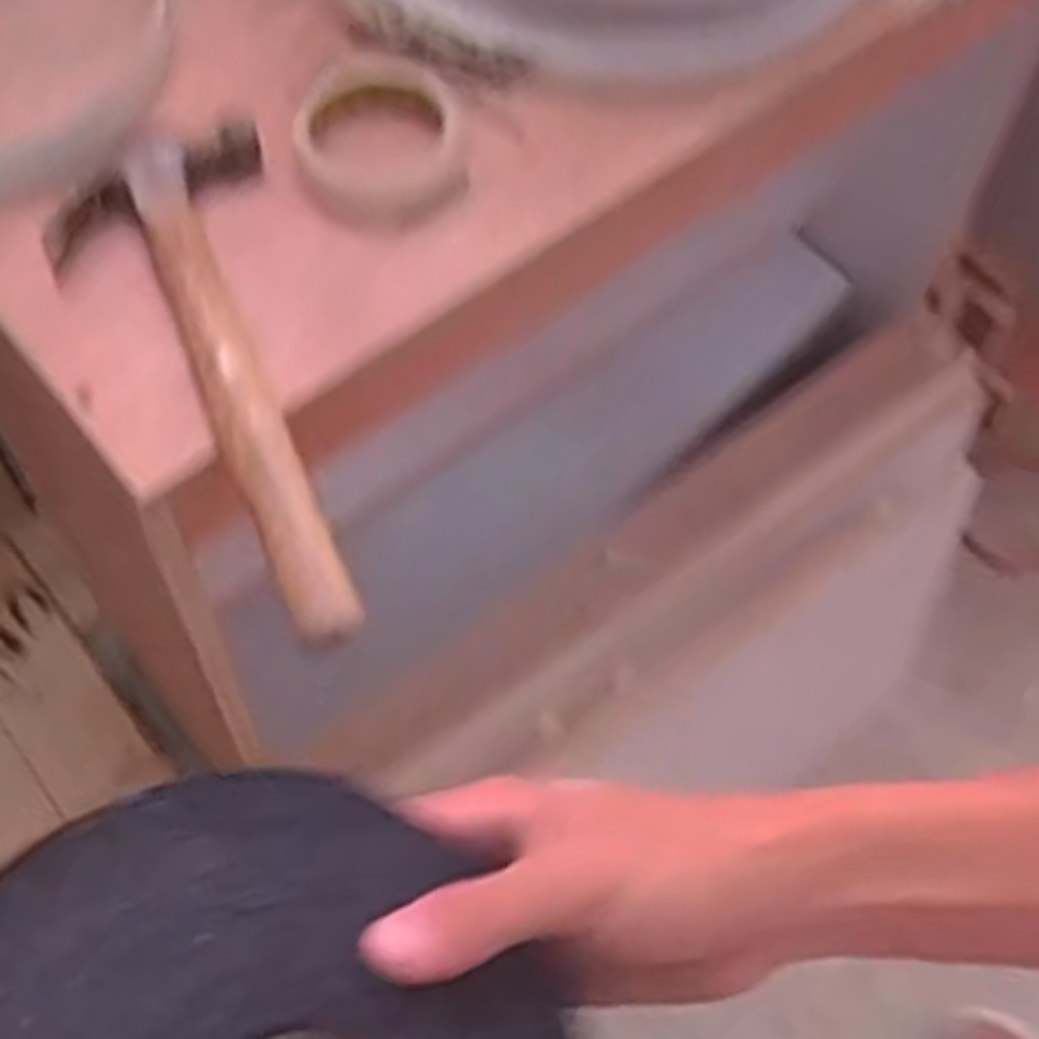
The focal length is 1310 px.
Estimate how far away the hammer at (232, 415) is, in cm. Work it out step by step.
Edges: (215, 128), (327, 645)
True size across the view ~ 26.8 cm
Size in the image = sqrt((327 - 215)**2 + (645 - 128)**2) = 529 px
Depth = focal length * true size / size in the image = 1310 * 26.8 / 529 = 66.4 cm
